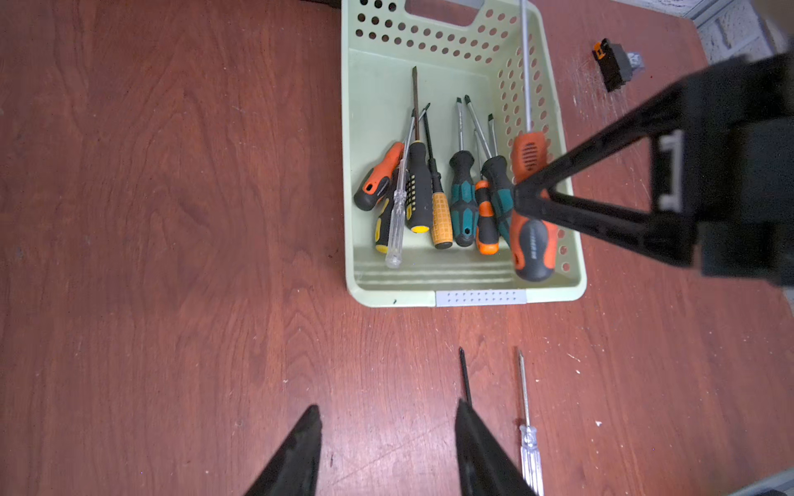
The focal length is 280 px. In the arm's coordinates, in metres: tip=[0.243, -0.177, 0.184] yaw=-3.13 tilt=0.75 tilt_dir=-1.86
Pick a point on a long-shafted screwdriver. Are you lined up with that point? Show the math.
Long-shafted screwdriver: at (531, 239)
Where the gripper would land, going straight down: (342, 355)
Offset right in the image: about 0.109 m
Offset up in the image: about 0.077 m
Image right, in the arm's axes = (cos(yaw), sin(yaw)) = (cos(-3.13), sin(-3.13)) = (-1.000, -0.012)
Image up, in the arm's axes = (-sin(yaw), cos(yaw)) = (0.012, -1.000)
Move = offset right * image right + offset up * image up = 0.109 * (-1.000, -0.012) + 0.077 * (0.012, -1.000) = (-0.108, -0.078) m
Target = tip + move = (0.243, -0.177) + (-0.108, -0.078) = (0.135, -0.255) m
Distance to move = sqrt((-0.108)^2 + (-0.078)^2) = 0.133 m
Lined up (within 0.02 m)? 0.133 >= 0.02, so no
